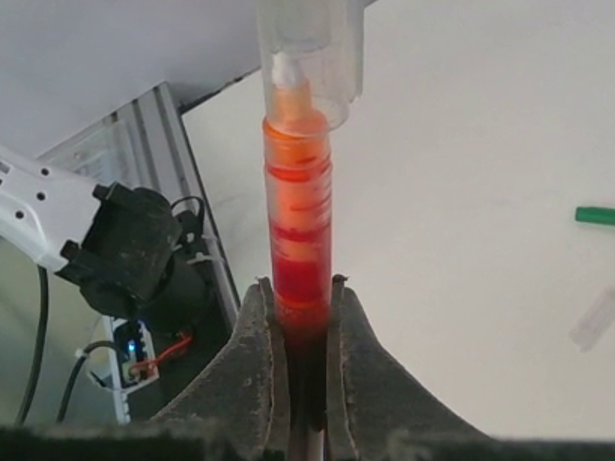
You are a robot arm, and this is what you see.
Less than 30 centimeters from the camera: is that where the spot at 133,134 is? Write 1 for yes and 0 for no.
0

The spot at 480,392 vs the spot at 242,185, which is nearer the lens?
the spot at 480,392

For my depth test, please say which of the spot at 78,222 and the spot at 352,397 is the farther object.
the spot at 78,222

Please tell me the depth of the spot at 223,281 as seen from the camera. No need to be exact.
approx. 58 centimeters

